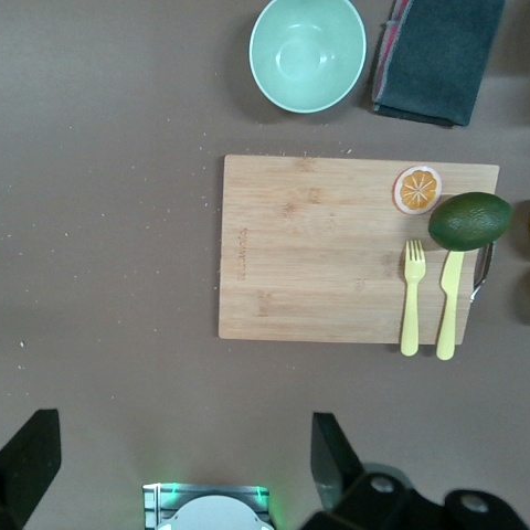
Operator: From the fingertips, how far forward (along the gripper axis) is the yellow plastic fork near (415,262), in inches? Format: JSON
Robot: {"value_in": 14.3}
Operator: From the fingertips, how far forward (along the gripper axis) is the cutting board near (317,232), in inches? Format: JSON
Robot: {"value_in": 14.6}
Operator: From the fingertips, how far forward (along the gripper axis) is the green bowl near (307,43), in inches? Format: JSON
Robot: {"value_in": 13.3}
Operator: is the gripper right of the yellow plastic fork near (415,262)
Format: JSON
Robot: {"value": false}
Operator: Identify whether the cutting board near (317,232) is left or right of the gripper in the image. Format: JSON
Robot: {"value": "right"}
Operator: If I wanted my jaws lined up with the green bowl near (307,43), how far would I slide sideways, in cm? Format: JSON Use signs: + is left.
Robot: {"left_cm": -11.3}
